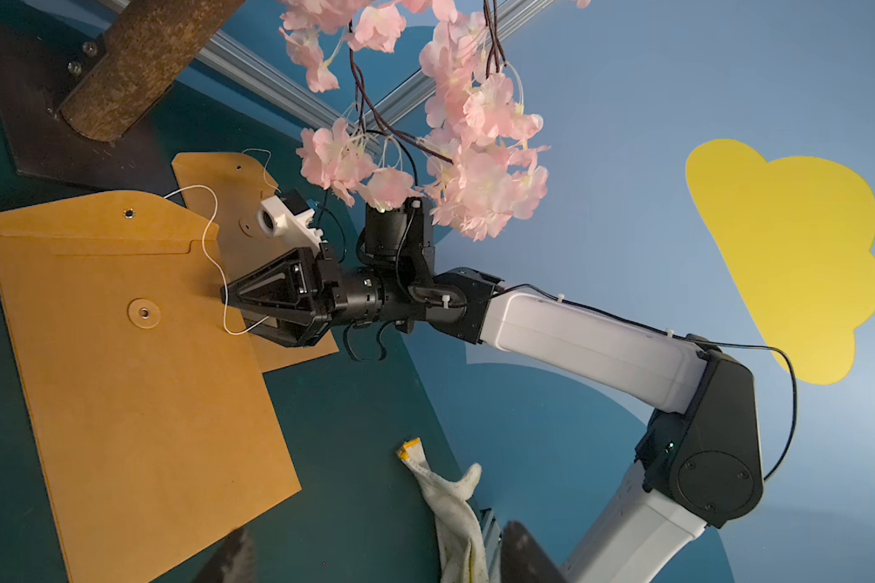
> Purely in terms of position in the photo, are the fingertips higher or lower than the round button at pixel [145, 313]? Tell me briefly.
The fingertips are lower in the photo.
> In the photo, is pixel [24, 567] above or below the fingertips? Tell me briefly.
Pixel [24, 567] appears below the fingertips in the photo.
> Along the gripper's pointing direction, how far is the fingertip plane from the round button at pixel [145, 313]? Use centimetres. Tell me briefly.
Close to 24.3 cm.
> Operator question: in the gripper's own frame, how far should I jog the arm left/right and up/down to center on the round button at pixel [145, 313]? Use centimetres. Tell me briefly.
Move 19.3 cm to the left and 8.5 cm down.
